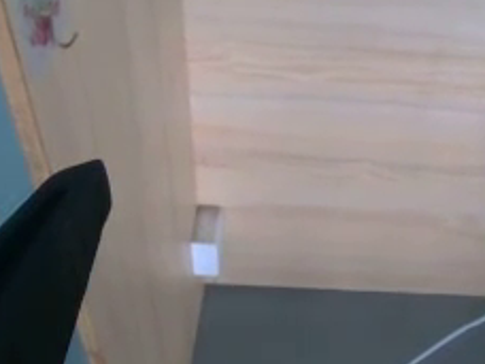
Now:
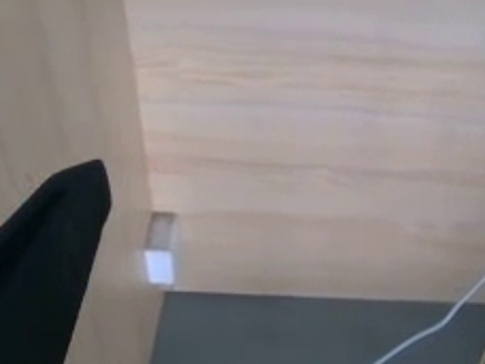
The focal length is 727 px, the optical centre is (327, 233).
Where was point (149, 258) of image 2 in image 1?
[195, 251]
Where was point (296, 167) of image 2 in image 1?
[343, 160]
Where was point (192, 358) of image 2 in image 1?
[234, 350]
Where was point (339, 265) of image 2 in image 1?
[379, 258]
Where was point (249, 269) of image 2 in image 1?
[291, 262]
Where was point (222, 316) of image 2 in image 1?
[262, 308]
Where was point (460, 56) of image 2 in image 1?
out of view
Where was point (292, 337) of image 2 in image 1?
[332, 330]
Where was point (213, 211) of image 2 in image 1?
[258, 205]
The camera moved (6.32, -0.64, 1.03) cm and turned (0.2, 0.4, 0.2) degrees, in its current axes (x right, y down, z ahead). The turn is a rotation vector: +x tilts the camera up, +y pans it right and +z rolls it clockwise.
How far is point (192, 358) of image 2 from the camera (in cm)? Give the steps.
Match in image 1: (234, 350)
Lens distortion: small
Without the rotation = (234, 350) rotated by (-0.2, -0.4, -0.2) degrees = (229, 353)
Parallax in x = 229 − 192 = 37 px
Pixels from centre = 229 − 327 = -98 px
Depth = (focal length × move right − pixels from centre × move ahead) / parallax = (727 × 6.32 − (-98) × 1.03) / 37 = (4594.64 − (-100.94)) / 37 = 4695.58 / 37 = 126.9 cm
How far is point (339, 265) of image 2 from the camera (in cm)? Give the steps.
Match in image 1: (379, 258)
Lens distortion: small
Without the rotation = (379, 258) rotated by (-0.2, -0.4, -0.2) degrees = (374, 260)
Parallax in x = 374 − 339 = 35 px
Pixels from centre = 374 − 327 = 47 px
Depth = (focal length × move right − pixels from centre × move ahead) / parallax = (727 × 6.32 − 47 × 1.03) / 35 = (4594.64 − 48.41) / 35 = 4546.23 / 35 = 129.9 cm
